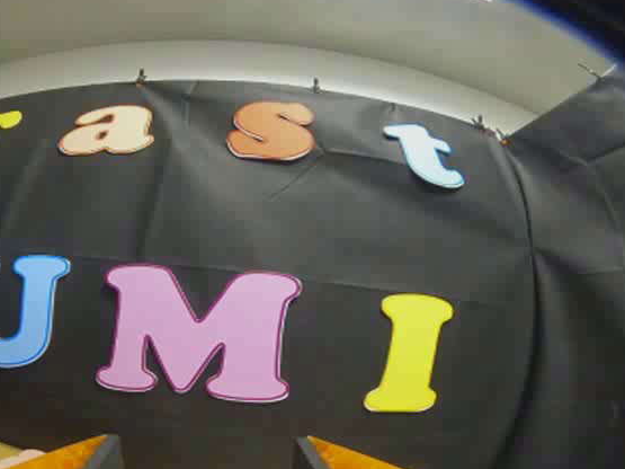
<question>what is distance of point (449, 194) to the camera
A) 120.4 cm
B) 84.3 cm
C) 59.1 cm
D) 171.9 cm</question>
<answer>B</answer>
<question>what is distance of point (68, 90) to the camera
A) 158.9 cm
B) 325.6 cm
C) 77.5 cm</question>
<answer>C</answer>
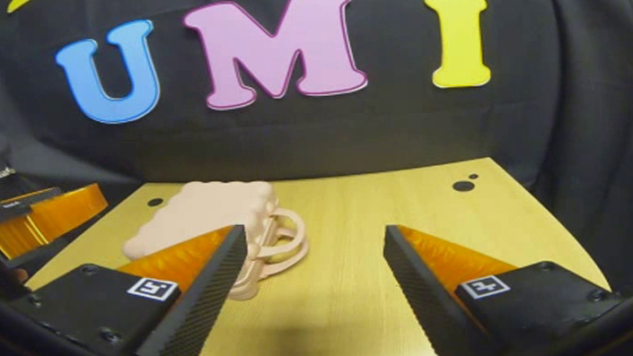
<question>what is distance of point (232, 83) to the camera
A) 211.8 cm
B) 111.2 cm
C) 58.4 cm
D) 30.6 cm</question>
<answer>C</answer>
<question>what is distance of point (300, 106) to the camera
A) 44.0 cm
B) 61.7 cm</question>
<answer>B</answer>
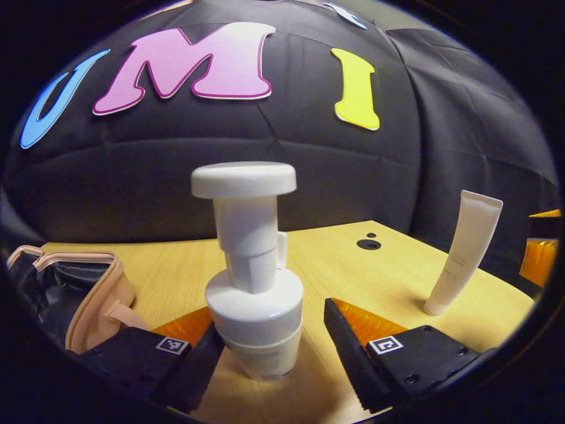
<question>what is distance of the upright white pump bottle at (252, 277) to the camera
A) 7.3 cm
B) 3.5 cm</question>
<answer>A</answer>
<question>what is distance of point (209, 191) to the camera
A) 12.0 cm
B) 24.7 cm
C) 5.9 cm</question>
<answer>C</answer>
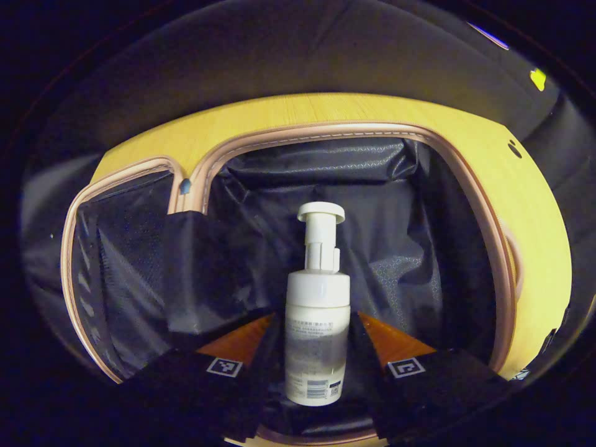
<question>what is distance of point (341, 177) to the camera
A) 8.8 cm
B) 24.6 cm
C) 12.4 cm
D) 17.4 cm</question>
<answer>D</answer>
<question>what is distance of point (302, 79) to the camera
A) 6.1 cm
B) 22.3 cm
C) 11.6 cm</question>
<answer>B</answer>
